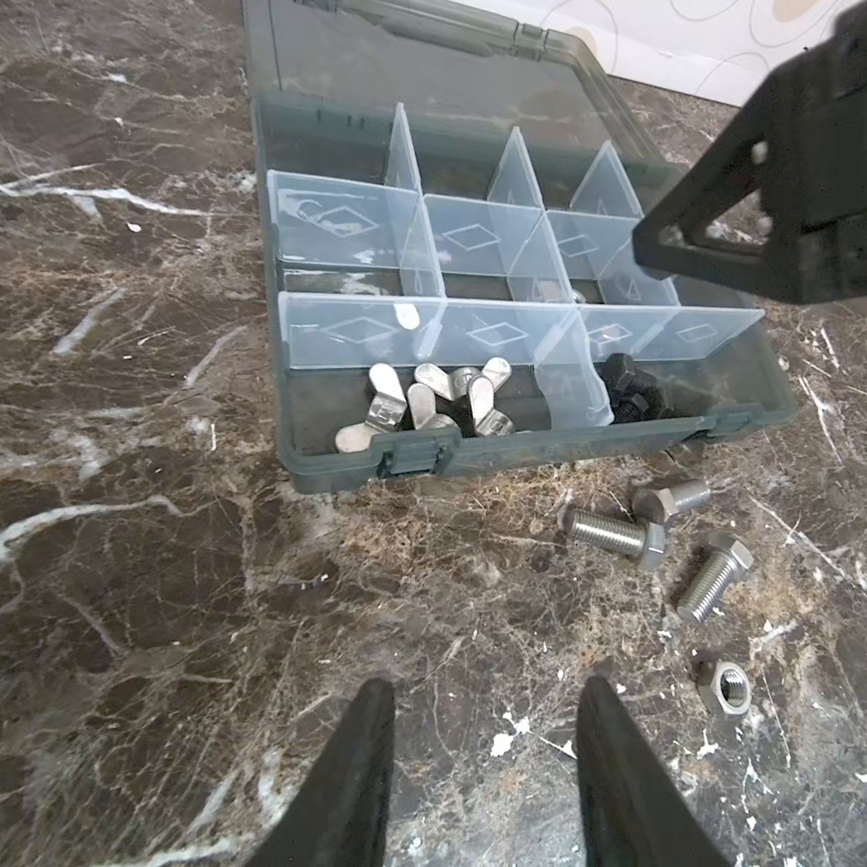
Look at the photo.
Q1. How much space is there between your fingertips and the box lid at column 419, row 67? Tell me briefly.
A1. Approximately 17.1 inches.

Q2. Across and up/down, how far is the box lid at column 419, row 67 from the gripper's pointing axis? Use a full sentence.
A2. It's 2.0 inches to the left and 6.1 inches up in the gripper's frame.

